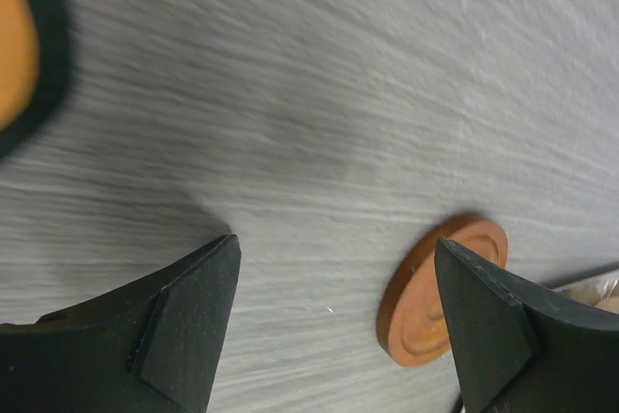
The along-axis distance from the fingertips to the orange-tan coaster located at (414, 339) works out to 0.9 centimeters.
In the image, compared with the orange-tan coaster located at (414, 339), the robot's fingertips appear higher.
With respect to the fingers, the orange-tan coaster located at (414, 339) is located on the right.
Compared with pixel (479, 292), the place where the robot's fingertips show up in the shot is higher.
